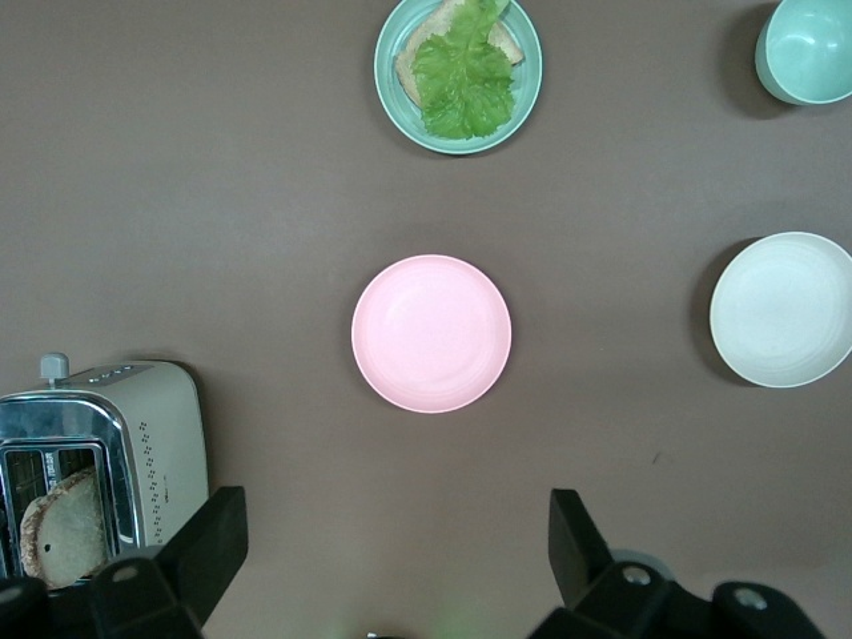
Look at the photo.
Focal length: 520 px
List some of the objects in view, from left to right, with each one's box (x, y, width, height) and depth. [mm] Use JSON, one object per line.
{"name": "white toaster", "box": [0, 353, 209, 225], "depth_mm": 532}
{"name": "bread slice", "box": [20, 467, 88, 123], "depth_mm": 495}
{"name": "pink plate", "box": [351, 256, 160, 157], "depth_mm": 668}
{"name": "mint green plate", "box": [374, 0, 168, 154], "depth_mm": 612}
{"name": "bread slice", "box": [394, 0, 131, 106], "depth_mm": 598}
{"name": "green lettuce leaf", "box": [413, 0, 101, 140], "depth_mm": 603}
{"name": "white plate", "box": [710, 232, 142, 155], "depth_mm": 654}
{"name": "mint green bowl", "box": [755, 0, 97, 105], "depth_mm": 619}

